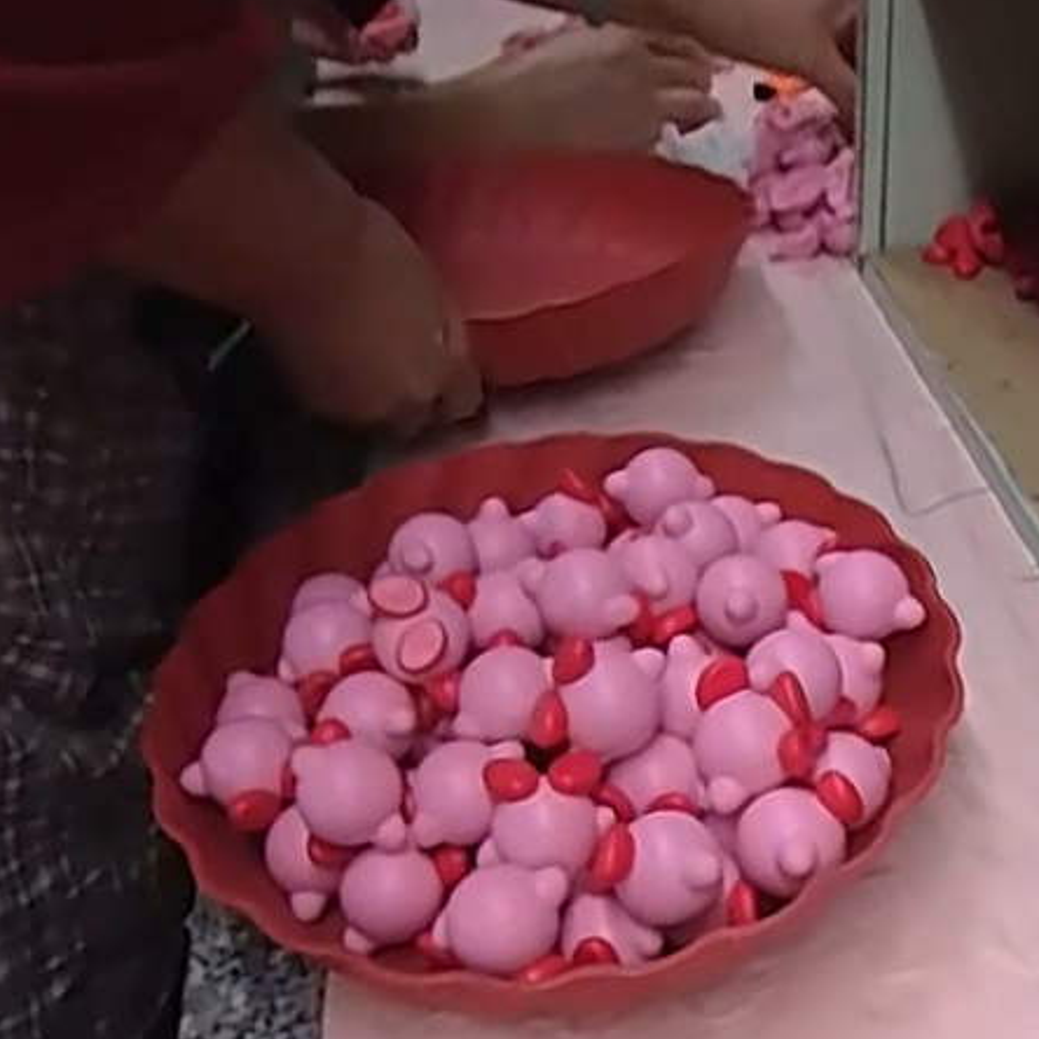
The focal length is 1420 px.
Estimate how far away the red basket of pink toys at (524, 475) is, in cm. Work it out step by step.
Endpoints: (144, 715), (960, 715)
Physical size ≈ 26.0 cm
Size in the image = 960 - 144 = 816 px
Distance = focal length * physical size / size in the image = 1420 * 26.0 / 816 = 45.2 cm
